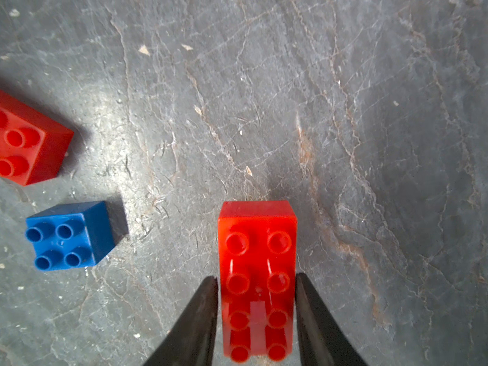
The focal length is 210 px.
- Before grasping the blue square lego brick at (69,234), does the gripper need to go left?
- yes
